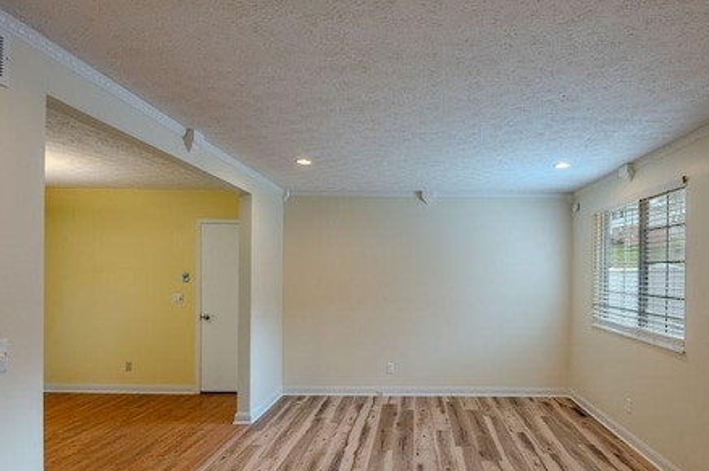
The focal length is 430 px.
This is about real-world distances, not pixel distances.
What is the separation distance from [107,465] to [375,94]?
341 cm

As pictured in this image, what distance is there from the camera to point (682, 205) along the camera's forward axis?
9.39ft

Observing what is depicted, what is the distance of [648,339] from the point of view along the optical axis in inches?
123

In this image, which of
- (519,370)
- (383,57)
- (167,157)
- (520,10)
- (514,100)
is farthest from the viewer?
(519,370)

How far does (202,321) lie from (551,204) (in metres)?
4.58

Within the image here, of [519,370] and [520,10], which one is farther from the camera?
[519,370]

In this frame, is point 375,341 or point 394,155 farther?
point 375,341

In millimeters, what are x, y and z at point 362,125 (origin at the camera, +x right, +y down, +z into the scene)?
(82, -714, 2932)

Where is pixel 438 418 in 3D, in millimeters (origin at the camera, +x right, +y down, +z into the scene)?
(888, 1912, 4187)

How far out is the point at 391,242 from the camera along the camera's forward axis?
529 centimetres

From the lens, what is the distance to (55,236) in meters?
5.94

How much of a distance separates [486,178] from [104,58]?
3252mm

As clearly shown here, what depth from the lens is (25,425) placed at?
1.93 meters

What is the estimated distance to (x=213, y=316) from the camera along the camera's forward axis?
559cm

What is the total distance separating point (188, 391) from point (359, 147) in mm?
3977

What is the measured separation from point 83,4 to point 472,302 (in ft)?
14.4

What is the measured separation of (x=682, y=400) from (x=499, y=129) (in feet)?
7.56

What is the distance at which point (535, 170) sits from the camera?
3.91 meters

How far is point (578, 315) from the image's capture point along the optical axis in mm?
4607

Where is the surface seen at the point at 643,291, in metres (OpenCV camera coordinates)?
(2.50, 0.48, 3.33)

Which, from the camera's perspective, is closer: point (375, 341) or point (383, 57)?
point (383, 57)

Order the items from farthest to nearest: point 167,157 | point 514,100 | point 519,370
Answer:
point 519,370 → point 167,157 → point 514,100

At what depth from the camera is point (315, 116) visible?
2832 millimetres
